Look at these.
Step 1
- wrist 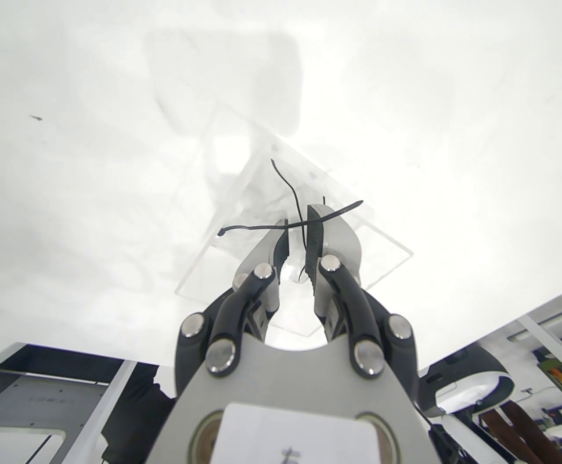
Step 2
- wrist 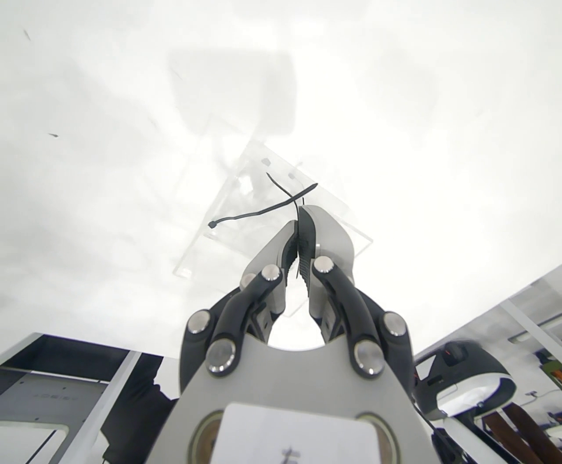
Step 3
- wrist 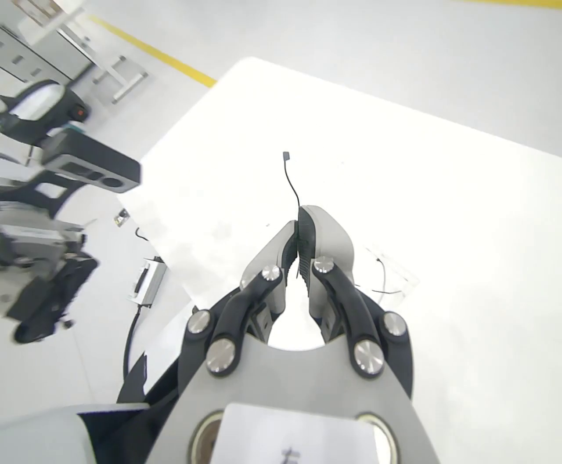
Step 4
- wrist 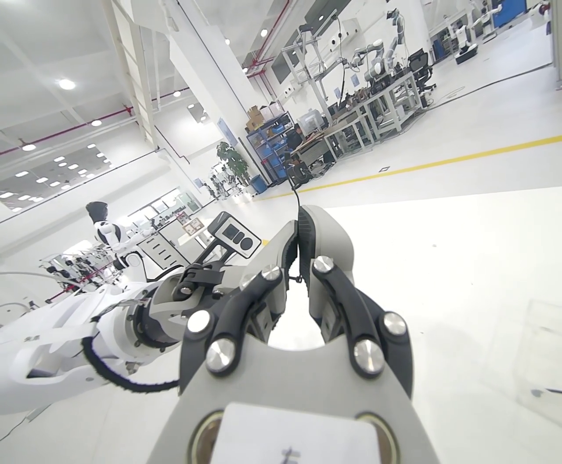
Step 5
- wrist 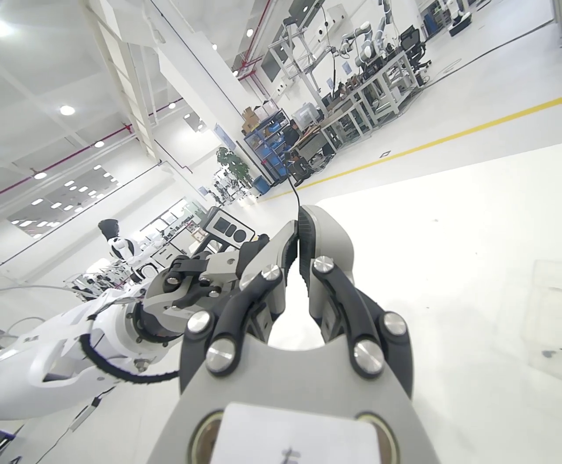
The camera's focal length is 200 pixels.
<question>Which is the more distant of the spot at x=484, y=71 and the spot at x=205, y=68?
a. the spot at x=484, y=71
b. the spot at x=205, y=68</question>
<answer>b</answer>
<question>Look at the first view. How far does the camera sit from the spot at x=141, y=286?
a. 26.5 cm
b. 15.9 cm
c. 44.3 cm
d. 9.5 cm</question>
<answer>b</answer>
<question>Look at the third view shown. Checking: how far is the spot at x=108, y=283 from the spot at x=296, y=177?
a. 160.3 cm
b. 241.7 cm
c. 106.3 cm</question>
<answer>a</answer>
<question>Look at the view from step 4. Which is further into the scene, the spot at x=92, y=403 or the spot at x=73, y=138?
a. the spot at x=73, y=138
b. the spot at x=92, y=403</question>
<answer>a</answer>
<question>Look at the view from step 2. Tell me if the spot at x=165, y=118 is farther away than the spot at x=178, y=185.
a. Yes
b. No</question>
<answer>b</answer>
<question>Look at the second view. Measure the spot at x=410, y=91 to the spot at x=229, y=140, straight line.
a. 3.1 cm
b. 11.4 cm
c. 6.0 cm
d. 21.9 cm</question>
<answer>b</answer>
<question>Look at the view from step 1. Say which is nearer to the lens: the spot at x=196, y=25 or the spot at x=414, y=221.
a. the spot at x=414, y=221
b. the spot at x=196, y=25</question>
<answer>b</answer>
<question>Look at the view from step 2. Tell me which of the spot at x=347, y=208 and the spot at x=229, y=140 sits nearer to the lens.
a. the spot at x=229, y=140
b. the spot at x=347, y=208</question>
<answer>a</answer>
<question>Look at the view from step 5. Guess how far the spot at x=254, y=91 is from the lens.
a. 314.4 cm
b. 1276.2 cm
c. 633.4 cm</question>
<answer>c</answer>
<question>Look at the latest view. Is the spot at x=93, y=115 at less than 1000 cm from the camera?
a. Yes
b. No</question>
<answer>a</answer>
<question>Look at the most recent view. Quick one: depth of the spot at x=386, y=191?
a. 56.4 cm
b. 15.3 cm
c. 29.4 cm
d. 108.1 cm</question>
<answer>a</answer>
